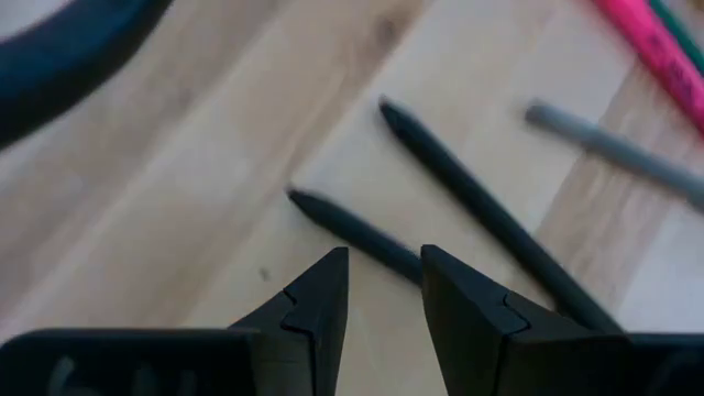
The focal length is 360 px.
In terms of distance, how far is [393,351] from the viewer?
4.95 inches

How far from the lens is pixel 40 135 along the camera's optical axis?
0.381 feet

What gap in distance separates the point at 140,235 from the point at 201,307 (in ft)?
0.10

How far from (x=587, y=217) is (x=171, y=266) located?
160 mm

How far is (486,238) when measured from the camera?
0.14 m

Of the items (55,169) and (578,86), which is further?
(578,86)

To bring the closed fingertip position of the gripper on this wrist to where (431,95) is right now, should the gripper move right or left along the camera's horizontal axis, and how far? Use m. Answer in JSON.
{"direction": "right", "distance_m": 0.020}

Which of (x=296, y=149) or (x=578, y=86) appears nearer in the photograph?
(x=296, y=149)

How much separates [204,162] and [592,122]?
0.519ft

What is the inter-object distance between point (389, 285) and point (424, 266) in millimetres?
30

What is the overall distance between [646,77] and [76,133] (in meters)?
0.23

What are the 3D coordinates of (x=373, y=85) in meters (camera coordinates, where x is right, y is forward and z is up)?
(0.007, 0.137, 0.045)

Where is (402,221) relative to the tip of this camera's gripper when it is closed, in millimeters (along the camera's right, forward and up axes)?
(8, 23, 12)

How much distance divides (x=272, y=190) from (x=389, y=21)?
8.2cm

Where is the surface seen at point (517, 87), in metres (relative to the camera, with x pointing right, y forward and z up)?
(0.068, 0.148, 0.048)

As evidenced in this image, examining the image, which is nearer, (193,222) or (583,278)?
(193,222)

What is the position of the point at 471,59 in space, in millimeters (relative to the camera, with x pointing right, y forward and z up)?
(48, 146, 58)

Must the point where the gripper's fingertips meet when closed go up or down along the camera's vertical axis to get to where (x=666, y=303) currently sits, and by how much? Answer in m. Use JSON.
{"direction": "down", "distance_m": 0.023}

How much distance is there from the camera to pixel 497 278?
135mm

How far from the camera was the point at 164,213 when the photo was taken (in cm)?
11.9

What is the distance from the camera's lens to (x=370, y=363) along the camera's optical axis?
124mm

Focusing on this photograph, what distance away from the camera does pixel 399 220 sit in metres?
0.13

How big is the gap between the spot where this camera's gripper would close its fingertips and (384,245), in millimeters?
19

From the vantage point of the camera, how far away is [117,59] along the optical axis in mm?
123

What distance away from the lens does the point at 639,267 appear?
0.15 m
